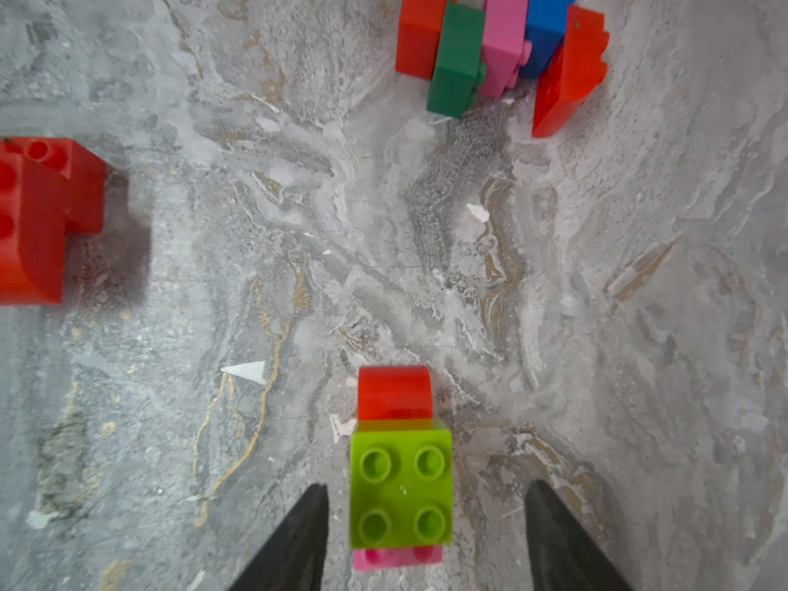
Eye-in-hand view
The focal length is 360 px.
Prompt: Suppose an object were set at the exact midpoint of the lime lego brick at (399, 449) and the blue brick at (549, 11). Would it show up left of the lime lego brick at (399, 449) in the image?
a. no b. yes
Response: a

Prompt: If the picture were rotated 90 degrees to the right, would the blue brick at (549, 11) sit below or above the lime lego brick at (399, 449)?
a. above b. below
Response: b

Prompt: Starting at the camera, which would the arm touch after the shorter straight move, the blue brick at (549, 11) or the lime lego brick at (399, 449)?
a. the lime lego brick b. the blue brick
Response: a

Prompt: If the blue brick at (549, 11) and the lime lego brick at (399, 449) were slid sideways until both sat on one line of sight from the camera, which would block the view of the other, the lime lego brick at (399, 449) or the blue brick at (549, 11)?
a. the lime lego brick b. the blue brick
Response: a

